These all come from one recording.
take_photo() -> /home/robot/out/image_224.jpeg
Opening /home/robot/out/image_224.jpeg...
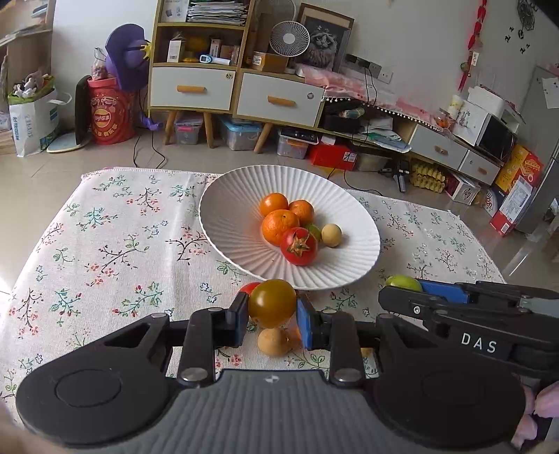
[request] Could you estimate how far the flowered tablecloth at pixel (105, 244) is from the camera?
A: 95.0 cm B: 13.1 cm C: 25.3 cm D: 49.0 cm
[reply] C
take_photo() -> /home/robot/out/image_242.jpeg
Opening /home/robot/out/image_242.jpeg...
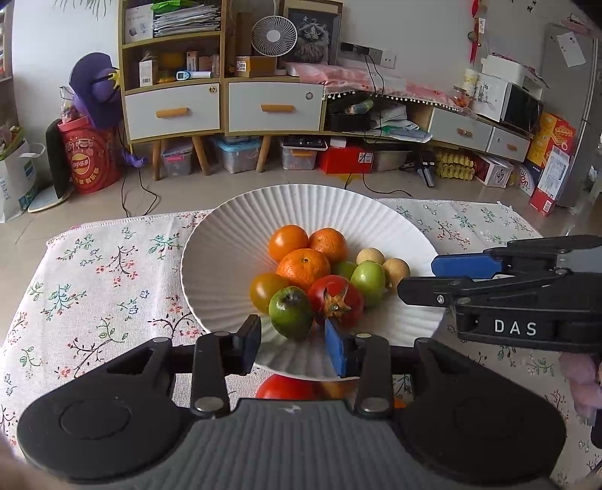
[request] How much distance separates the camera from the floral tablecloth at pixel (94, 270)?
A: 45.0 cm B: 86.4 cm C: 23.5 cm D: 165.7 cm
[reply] C
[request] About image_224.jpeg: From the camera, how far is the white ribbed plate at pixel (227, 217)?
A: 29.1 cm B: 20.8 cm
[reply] A
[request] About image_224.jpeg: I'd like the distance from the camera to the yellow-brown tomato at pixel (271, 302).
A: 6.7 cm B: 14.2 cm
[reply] B
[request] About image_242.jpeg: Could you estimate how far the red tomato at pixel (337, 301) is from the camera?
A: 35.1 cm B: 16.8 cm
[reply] B
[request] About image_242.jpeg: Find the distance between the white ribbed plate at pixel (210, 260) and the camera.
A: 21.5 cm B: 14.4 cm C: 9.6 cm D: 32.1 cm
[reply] A
